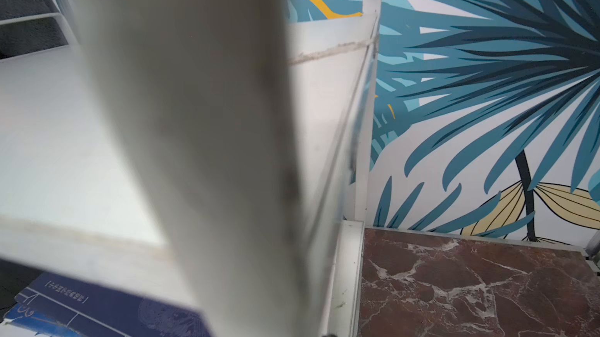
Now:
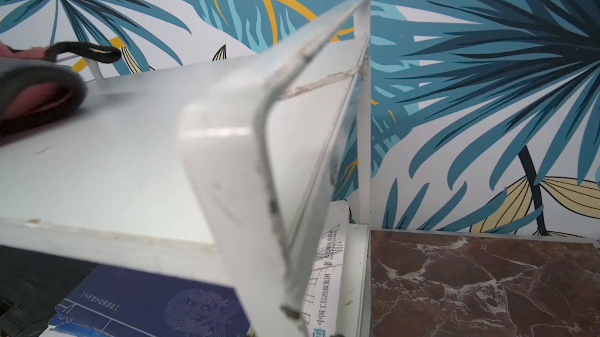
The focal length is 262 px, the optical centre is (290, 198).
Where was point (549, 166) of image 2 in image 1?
[544, 172]
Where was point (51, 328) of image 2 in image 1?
[6, 321]
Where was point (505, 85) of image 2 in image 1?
[509, 85]
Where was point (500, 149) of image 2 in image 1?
[498, 152]
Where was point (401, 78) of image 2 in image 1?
[404, 71]
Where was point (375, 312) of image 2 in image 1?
[364, 311]
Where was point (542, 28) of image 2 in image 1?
[552, 28]
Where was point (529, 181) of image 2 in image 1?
[524, 186]
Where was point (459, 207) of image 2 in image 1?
[452, 209]
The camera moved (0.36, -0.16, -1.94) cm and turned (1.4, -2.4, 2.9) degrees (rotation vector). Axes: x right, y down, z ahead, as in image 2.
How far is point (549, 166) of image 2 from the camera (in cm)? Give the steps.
Match in image 1: (544, 172)
Lens distortion: small
Corrected for the turn = (544, 172) rotated by (-1.4, 2.4, -2.9) degrees = (564, 164)
Disparity in x = 564 - 549 = 15 px
Pixels from centre = 564 - 290 = 274 px
Depth = (focal length × move right - pixels from centre × move ahead) / disparity = (262 × 0.36 - 274 × (-1.94)) / 15 = (94.32 - (-531.56)) / 15 = 625.88 / 15 = 41.7 cm
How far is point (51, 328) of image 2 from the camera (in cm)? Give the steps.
Match in image 1: (6, 321)
Lens distortion: small, but non-square pixels can throw off triangulation
Depth by eye ≈ 23.5 cm
